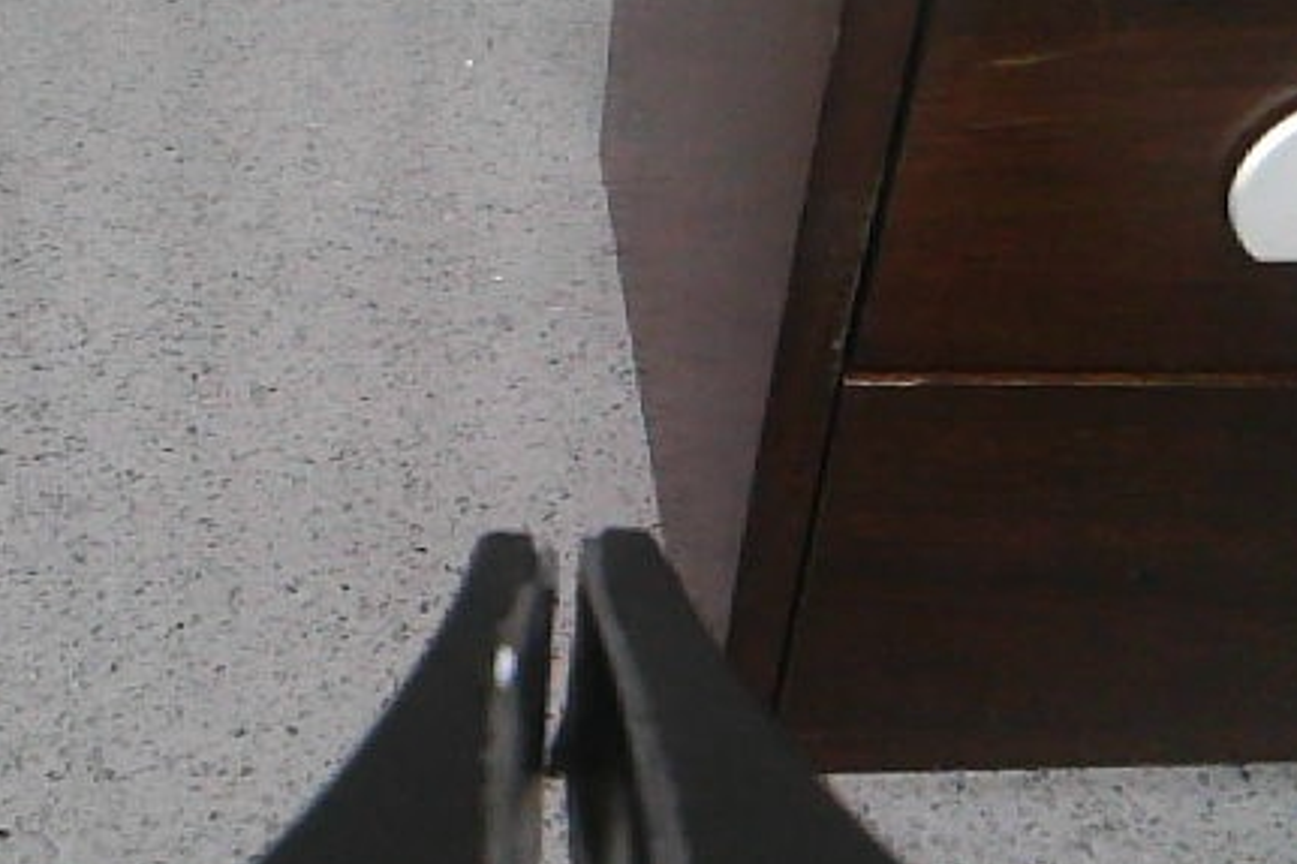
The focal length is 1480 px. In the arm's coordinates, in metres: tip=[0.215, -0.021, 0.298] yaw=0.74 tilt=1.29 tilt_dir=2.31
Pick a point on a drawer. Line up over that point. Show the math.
Drawer: pixel (1087, 109)
Spot straight below the gripper: below the picture
Offset right in the picture ≈ 0.084 m
Offset up in the picture ≈ 0.124 m
Picture right, in the arm's axes = (cos(yaw), sin(yaw)) = (cos(0.74), sin(0.74)) = (0.738, 0.674)
Picture up, in the arm's axes = (-sin(yaw), cos(yaw)) = (-0.674, 0.738)
Move = offset right × picture right + offset up × picture up = 0.084 × (0.738, 0.674) + 0.124 × (-0.674, 0.738) = (-0.022, 0.148) m
Goal = tip + move = (0.215, -0.021) + (-0.022, 0.148) = (0.193, 0.127) m
Length of the move = √((-0.022)² + 0.148²) = 0.150 m
Lined up before moving (within 0.02 m)? 0.150 ≥ 0.02, so no
